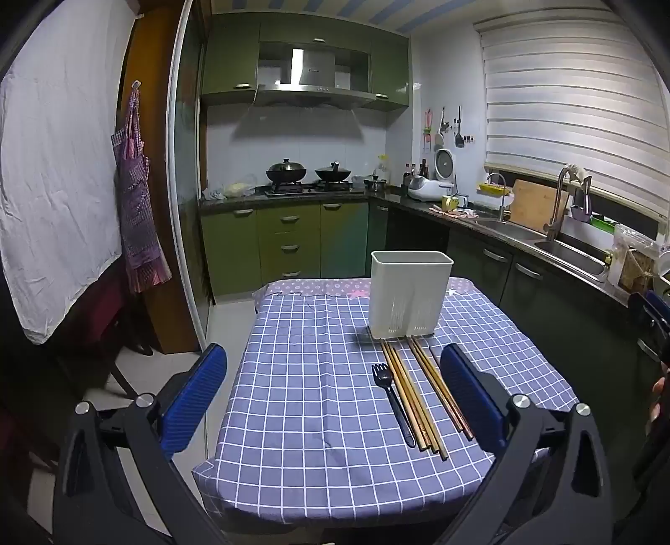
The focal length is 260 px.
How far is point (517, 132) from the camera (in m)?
1.185
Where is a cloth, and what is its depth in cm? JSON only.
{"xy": [313, 447], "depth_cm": 27.6}
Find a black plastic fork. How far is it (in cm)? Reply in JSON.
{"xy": [382, 375], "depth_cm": 39.5}
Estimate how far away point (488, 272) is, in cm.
101.5
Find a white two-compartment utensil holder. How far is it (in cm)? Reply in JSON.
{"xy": [408, 286], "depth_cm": 43.8}
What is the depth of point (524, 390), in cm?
32.8
